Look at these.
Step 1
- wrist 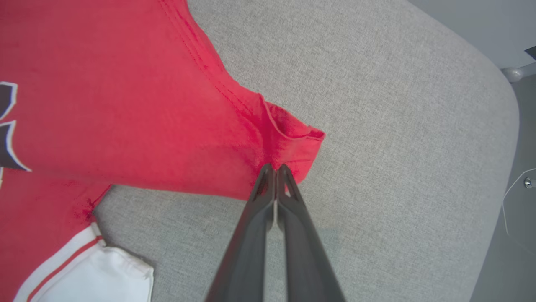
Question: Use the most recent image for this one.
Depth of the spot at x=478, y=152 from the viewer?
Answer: Approximately 21.7 cm

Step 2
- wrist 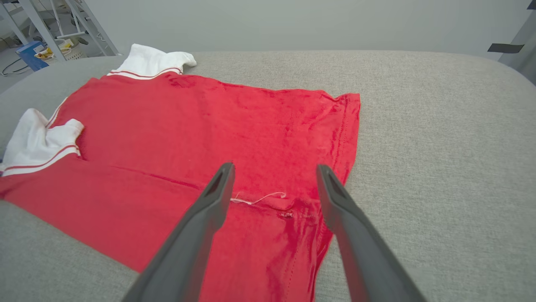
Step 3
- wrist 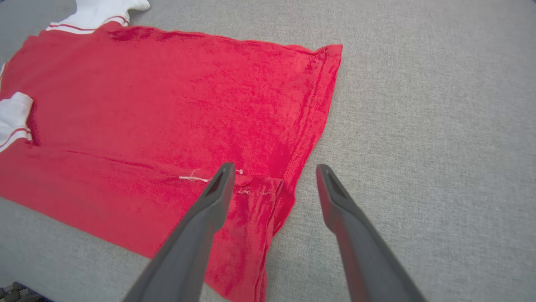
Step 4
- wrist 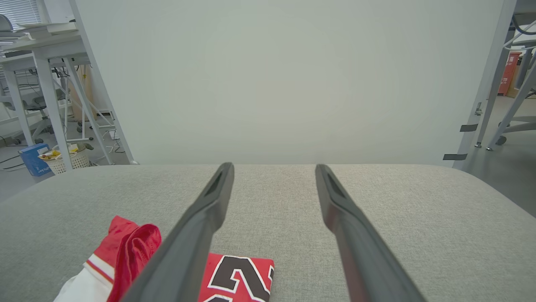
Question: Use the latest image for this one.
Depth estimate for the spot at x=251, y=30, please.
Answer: Approximately 57.1 cm

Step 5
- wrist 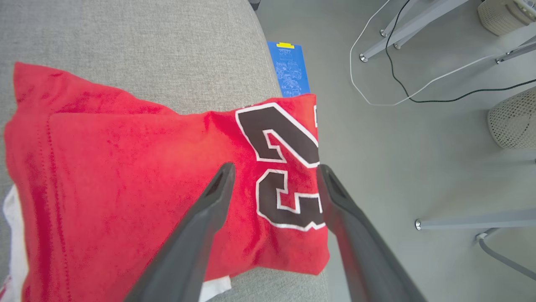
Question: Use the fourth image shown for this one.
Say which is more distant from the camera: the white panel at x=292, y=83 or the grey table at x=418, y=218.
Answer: The white panel

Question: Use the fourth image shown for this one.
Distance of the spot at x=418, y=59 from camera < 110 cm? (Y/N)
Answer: Y

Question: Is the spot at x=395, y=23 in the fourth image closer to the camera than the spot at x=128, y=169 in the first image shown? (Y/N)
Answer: N

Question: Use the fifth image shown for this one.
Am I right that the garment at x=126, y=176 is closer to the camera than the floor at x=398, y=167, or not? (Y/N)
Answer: Y

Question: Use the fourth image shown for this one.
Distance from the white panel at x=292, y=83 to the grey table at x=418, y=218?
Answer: Approximately 45.6 cm

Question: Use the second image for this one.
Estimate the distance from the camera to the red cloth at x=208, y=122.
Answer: Approximately 25.8 cm

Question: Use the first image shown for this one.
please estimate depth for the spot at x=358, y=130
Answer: Approximately 19.1 cm

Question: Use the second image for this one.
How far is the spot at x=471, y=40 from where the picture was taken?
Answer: Approximately 44.4 cm

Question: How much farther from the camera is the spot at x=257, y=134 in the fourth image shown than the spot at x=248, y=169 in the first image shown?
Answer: 53.5 cm

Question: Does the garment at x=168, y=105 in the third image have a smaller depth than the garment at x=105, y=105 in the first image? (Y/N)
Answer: N

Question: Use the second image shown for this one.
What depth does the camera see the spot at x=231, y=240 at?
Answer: Approximately 17.3 cm

